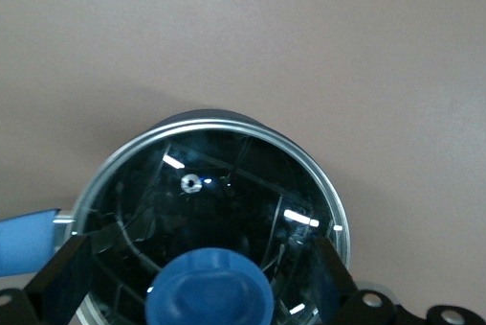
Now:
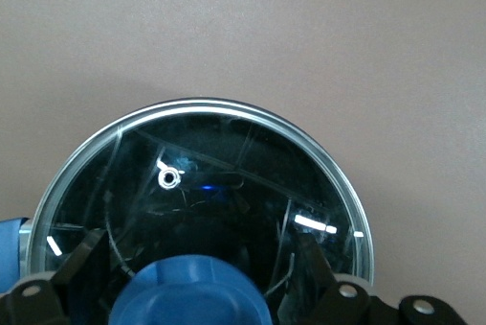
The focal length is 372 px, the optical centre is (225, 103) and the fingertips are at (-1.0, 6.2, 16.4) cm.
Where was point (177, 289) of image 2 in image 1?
[201, 273]
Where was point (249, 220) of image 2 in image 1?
[247, 214]
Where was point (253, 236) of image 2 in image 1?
[251, 227]
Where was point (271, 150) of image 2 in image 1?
[269, 157]
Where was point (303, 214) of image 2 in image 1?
[292, 209]
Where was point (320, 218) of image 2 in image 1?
[306, 212]
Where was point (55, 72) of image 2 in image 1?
[76, 76]
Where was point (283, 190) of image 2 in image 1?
[275, 188]
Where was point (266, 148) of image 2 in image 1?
[265, 156]
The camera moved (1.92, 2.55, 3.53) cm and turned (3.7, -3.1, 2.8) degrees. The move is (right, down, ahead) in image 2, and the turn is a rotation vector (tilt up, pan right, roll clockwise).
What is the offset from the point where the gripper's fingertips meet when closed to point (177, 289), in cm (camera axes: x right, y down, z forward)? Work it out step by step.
Match in image 1: (201, 273)
Lens distortion: small
With the camera's turn undone = (201, 273) rotated by (-3.7, 3.1, -2.8) degrees = (230, 303)
Disparity in x = 230 - 177 = 53 px
Pixels from centre = 230 - 225 = 5 px
Depth = (focal length · move right - pixels from centre · move ahead) / disparity = (372 · 1.92 - 5 · 3.53) / 53 = (714.24 - 17.65) / 53 = 696.59 / 53 = 13.1 cm
Right of the camera = (x - centre x) · depth / focal length = (177 - 225) · 13.1 / 372 = -1.7 cm
Down from the camera = (y - centre y) · depth / focal length = (289 - 103) · 13.1 / 372 = 6.5 cm
Offset = (right, down, depth) - fingertips = (-1.7, 6.5, 13.1) - (-1.0, 6.2, 16.4) = (-0.7, 0.3, -3.3) cm
Between the fingers? maybe
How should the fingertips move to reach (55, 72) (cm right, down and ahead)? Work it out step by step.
Match in image 1: (76, 76)
Lens distortion: small
With the camera's turn undone = (76, 76) rotated by (-3.7, 3.1, -2.8) degrees = (99, 107)
Disparity in x = 99 - 55 = 44 px
Pixels from centre = 99 - 225 = -126 px
Depth = (focal length · move right - pixels from centre · move ahead) / disparity = (372 · 1.92 - (-126) · 3.53) / 44 = (714.24 - (-444.78)) / 44 = 1159.02 / 44 = 26.3 cm
Right of the camera = (x - centre x) · depth / focal length = (55 - 225) · 26.3 / 372 = -12.0 cm
Down from the camera = (y - centre y) · depth / focal length = (72 - 103) · 26.3 / 372 = -2.2 cm
Offset = (right, down, depth) - fingertips = (-12.0, -2.2, 26.3) - (-1.0, 6.2, 16.4) = (-11.0, -8.4, 9.9) cm
Between the fingers? no
